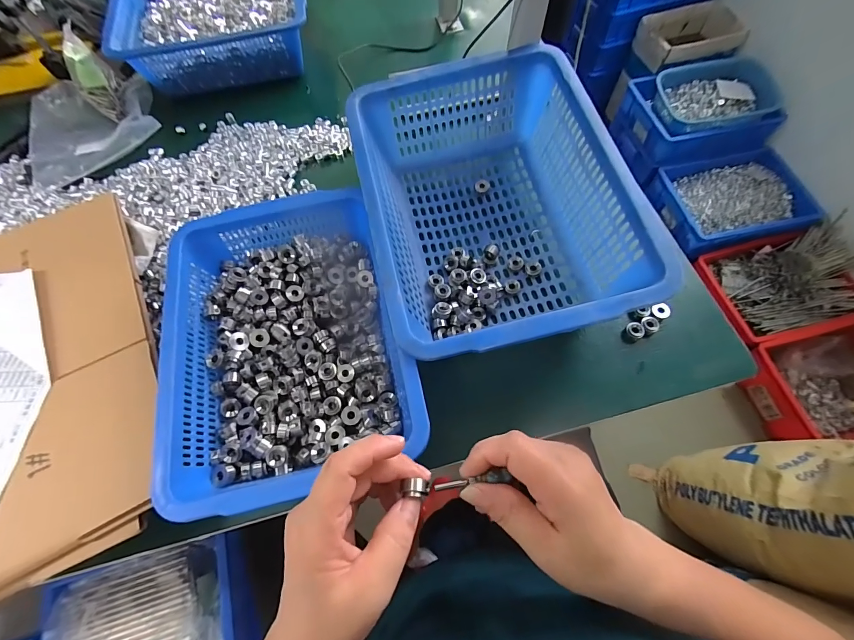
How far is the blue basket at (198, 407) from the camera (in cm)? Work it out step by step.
Edge pixels: (291, 196), (289, 501)
True size ~ 32.7 cm
Size in pixels = sqrt((291 - 289)**2 + (501 - 196)**2) = 305 px
Focal length ~ 370 px
Distance = focal length * true size / size in pixels = 370 * 32.7 / 305 = 39.7 cm
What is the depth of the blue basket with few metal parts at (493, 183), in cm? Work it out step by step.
Edge pixels: (380, 292), (665, 226)
True size ~ 35.2 cm
Size in pixels = sqrt((665 - 380)**2 + (292 - 226)**2) = 293 px
Distance = focal length * true size / size in pixels = 370 * 35.2 / 293 = 44.5 cm
